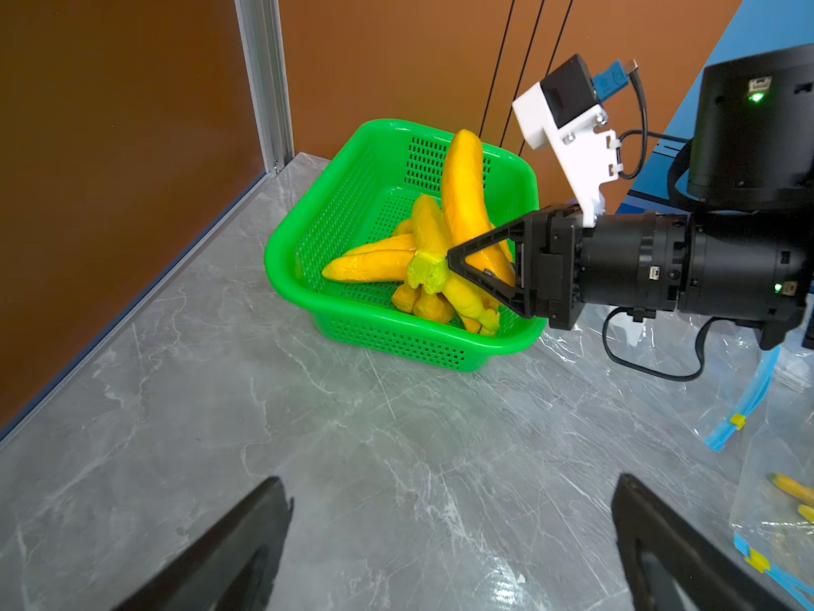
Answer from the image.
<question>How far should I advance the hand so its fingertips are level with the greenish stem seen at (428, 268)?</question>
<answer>The fingertips would come level with the greenish stem seen at (428, 268) after a forward move of 0.204 meters.</answer>
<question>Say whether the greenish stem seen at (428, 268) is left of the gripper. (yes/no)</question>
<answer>Yes.</answer>
